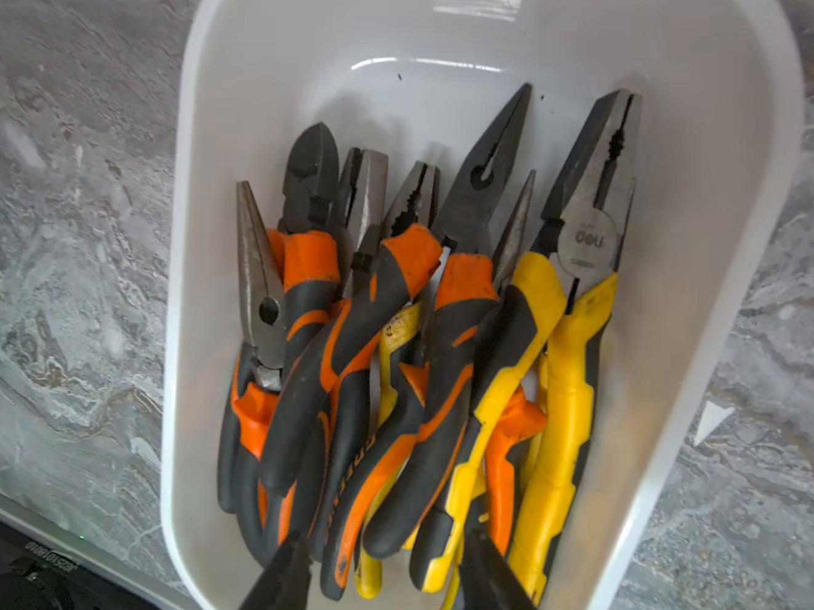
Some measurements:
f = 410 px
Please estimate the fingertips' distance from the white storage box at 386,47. About 6.7 in.
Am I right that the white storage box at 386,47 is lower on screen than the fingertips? No.
